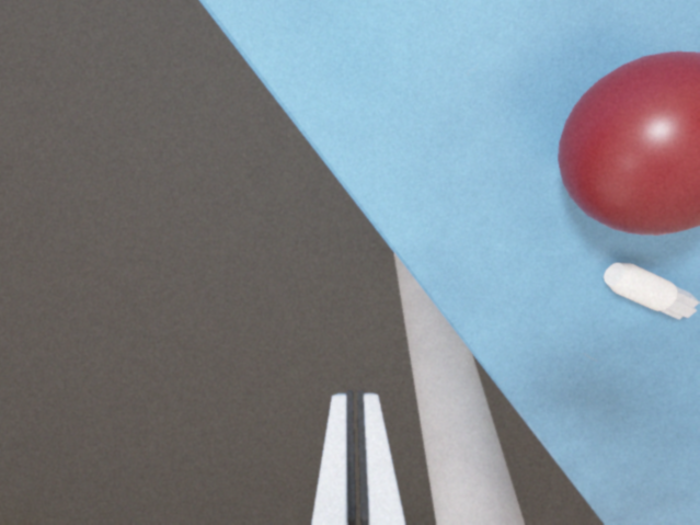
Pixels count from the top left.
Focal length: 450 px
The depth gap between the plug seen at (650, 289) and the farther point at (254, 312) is eight hundred thirty-two millimetres.
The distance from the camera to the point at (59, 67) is seven hundred twenty-seven millimetres.
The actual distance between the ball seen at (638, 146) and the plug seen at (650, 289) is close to one hundred one millimetres.
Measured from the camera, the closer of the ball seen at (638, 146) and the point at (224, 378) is the ball seen at (638, 146).
